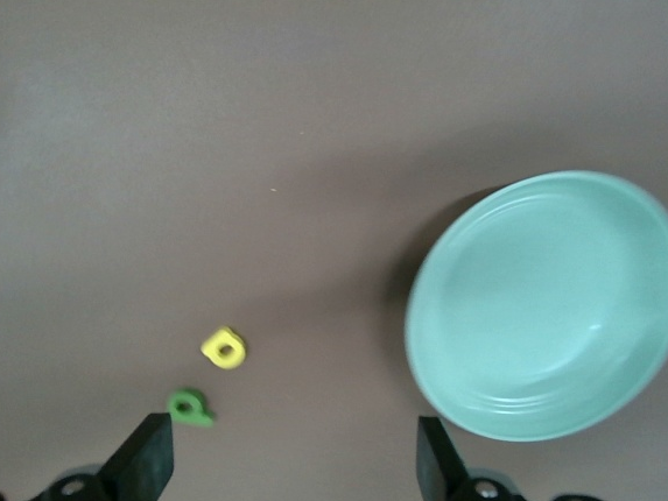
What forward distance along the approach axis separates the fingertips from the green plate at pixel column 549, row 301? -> 16.6 cm
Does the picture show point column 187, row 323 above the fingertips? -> yes
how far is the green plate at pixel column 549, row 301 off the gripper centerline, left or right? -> 17.4 cm to the right
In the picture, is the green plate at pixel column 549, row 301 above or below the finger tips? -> above
